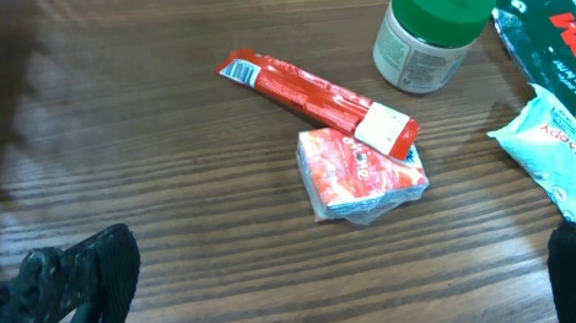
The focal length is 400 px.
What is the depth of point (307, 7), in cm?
34.7
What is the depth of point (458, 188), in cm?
27.9
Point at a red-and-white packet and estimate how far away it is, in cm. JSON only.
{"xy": [361, 117], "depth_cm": 25.2}
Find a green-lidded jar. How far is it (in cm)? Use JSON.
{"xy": [440, 6], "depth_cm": 25.2}
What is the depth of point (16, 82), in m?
0.263
